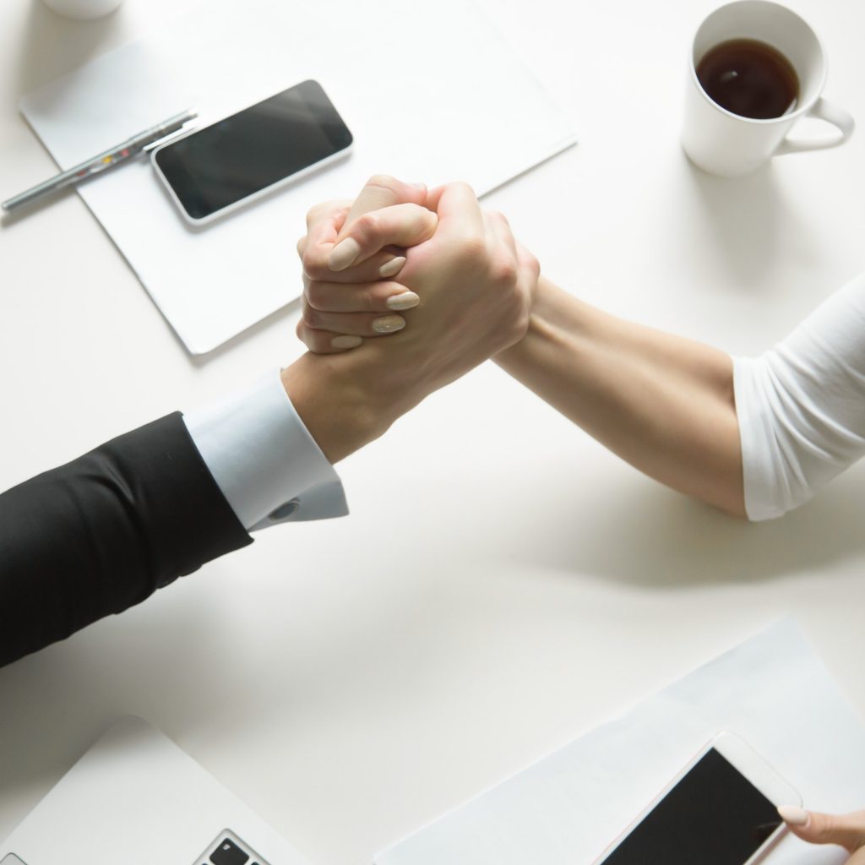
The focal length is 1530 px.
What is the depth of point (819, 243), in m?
1.021
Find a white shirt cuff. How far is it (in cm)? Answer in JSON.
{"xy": [266, 458], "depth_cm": 87.2}
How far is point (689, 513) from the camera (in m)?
0.966
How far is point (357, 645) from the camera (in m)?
0.922
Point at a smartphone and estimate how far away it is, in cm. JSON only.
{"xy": [252, 153], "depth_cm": 99.0}
